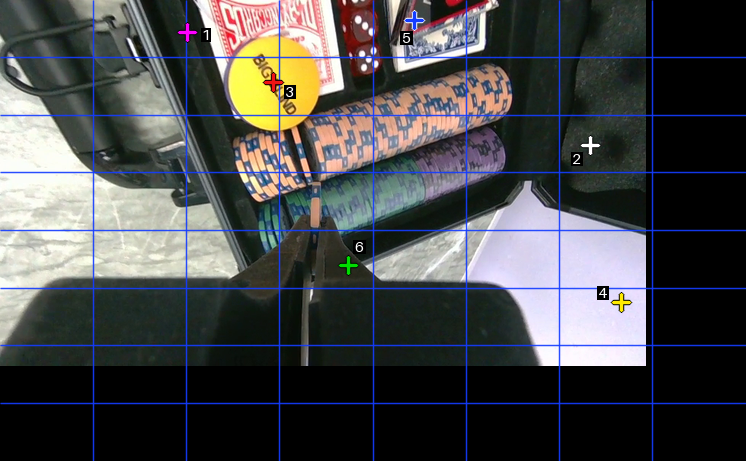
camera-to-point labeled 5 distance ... 18.4 centimeters
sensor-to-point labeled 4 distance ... 27.9 centimeters
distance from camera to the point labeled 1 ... 14.2 centimeters
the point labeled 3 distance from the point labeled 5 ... 8.8 centimeters
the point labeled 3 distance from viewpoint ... 17.0 centimeters
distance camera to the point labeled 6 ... 8.9 centimeters
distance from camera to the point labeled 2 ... 22.4 centimeters
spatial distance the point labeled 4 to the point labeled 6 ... 32.0 centimeters
